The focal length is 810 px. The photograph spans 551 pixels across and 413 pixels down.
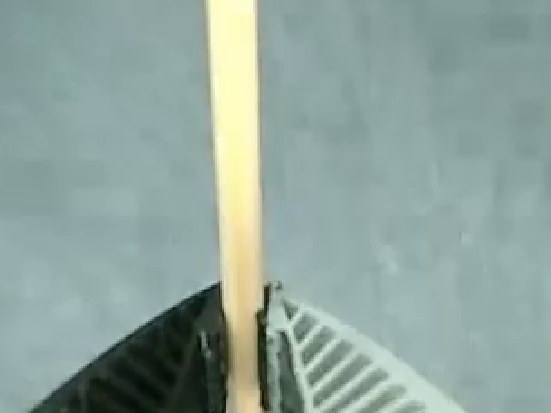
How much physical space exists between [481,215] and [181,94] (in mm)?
89

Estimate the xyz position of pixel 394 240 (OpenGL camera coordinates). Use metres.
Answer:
(0.033, -0.010, -0.227)

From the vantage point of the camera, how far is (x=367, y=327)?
0.768 ft

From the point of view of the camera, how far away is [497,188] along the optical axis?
22.0 centimetres

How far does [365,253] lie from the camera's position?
22.9 centimetres

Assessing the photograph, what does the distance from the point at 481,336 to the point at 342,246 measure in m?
0.047

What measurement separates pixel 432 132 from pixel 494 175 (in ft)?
0.067

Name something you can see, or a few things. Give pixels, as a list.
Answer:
- chopstick [228, 26]

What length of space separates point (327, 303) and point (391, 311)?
18 millimetres

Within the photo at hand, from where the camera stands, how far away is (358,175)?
223 millimetres

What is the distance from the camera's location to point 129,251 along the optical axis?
0.236 m

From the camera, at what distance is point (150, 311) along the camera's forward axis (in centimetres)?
24.0

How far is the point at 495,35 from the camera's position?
0.685ft

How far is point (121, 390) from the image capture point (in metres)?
0.102

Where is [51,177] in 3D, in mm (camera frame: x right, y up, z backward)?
(-64, 8, -233)
